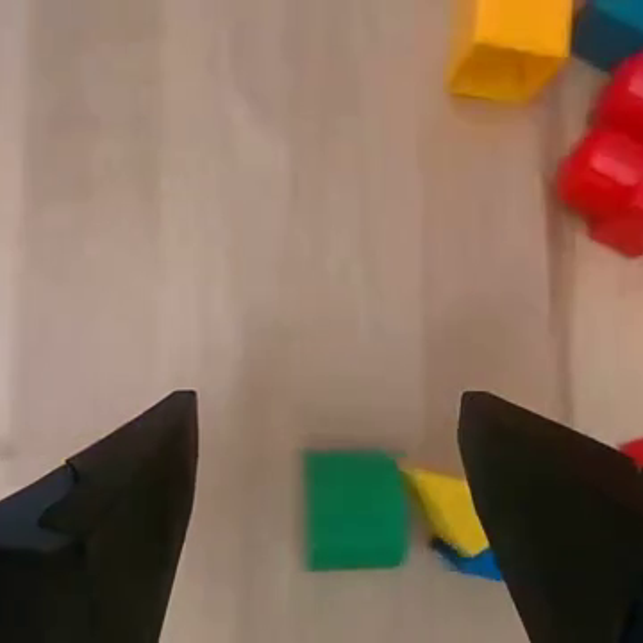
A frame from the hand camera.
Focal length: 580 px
How wide does the small green block near 352,479 measure in meters? Roughly is fine. Leave out the unit.
0.03
Tell me the distance from the viewpoint to the yellow block near 443,492. In meters, please. Roughly is fine. Leave out the unit.
0.18
Based on this photo, what's the distance between the small green block near 352,479 and the blue block near 622,27 in meters? Roughly is fine. Leave out the unit.
0.18
In this picture, how far from the camera is the small green block near 352,479 in meters? Roughly is fine. Leave out the unit.
0.18
